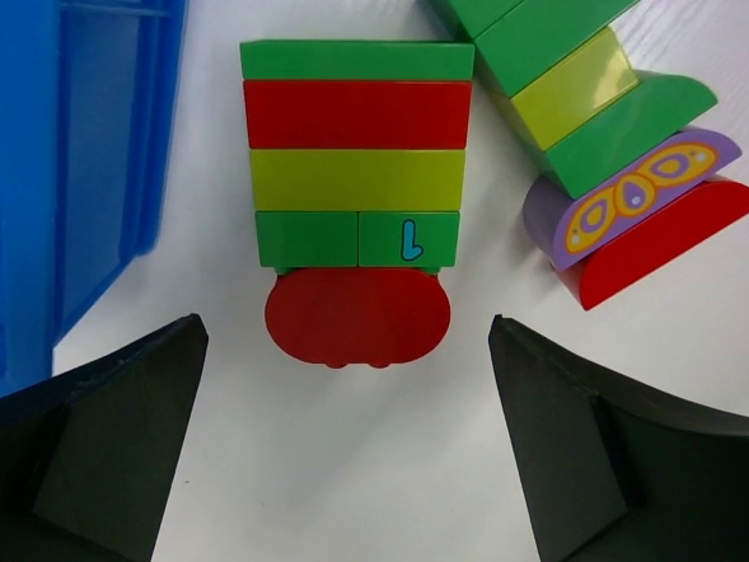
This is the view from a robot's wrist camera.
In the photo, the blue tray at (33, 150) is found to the left of the gripper.
